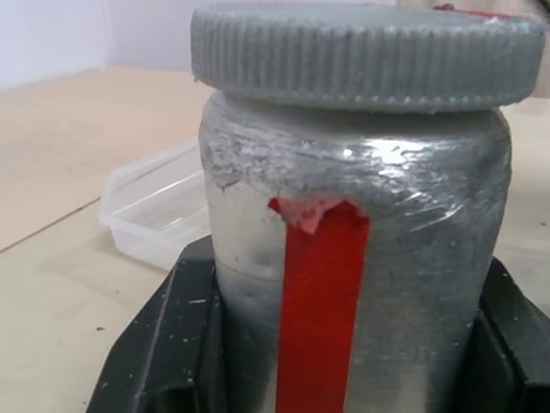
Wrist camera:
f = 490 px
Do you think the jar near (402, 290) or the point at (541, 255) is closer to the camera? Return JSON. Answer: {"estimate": "jar near (402, 290)"}
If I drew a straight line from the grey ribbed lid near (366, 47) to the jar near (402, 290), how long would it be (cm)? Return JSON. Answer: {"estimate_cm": 2.9}
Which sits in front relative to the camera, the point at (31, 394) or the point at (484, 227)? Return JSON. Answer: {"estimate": "point at (484, 227)"}
